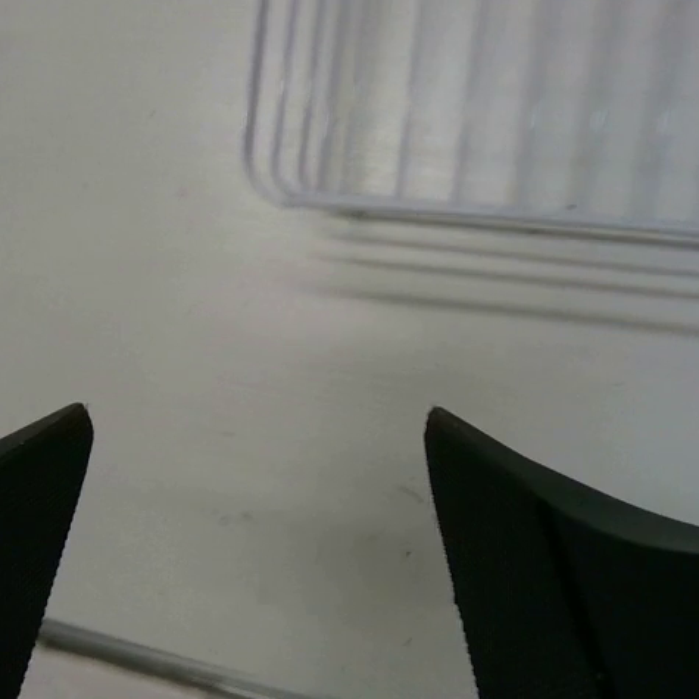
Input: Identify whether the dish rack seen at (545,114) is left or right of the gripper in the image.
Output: The answer is right.
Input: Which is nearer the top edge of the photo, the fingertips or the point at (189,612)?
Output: The fingertips are nearer the top of the photo than the point at (189,612).
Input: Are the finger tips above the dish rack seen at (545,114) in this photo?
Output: No.
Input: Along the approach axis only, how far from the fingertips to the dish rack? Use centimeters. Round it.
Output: About 21 cm, forward only.
